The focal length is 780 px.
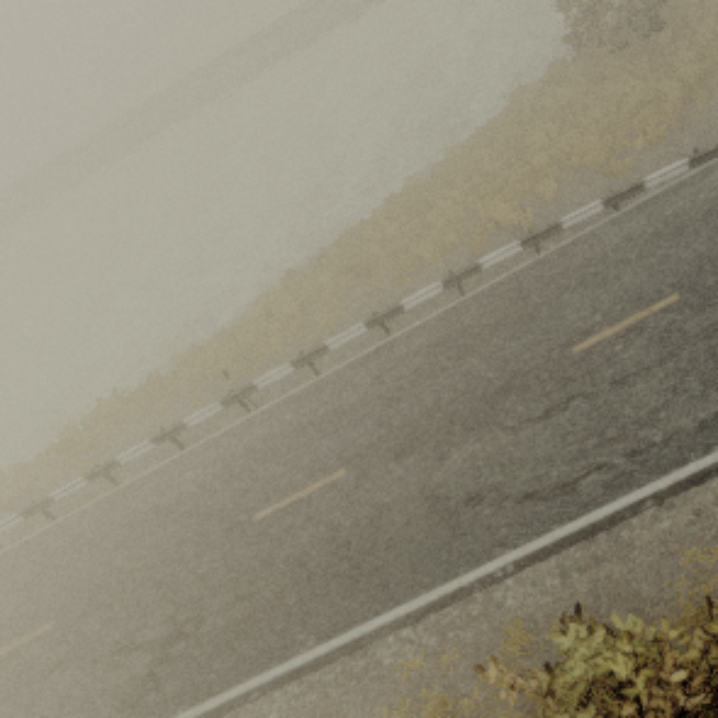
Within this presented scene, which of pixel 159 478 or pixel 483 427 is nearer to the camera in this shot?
pixel 483 427

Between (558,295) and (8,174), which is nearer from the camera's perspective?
(558,295)

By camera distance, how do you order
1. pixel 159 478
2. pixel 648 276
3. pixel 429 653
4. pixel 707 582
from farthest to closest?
pixel 159 478 > pixel 648 276 > pixel 429 653 > pixel 707 582

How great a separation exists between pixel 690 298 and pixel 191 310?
17532 millimetres

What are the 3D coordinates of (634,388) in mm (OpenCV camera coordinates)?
(4903, 516, 13366)

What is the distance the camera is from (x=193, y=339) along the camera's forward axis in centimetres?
2511

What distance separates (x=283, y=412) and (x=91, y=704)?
712cm

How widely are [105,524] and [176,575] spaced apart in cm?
367

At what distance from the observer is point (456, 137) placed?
2536cm

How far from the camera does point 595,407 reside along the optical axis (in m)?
13.5

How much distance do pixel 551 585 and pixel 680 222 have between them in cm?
834

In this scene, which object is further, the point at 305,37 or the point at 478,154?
the point at 305,37

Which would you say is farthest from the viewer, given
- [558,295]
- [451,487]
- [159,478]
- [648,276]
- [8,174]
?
[8,174]

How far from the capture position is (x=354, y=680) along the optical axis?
12.7 meters

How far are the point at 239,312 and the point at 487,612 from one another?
48.3ft

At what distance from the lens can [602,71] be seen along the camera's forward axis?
22.5 metres

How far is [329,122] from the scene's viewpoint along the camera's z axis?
32.9 m

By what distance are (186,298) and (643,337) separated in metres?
18.1

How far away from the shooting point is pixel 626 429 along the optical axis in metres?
12.9

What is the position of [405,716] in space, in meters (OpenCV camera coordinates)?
(0.74, 5.40, 11.66)

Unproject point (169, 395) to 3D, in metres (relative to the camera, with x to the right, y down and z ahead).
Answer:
(-5.25, 1.04, 22.63)
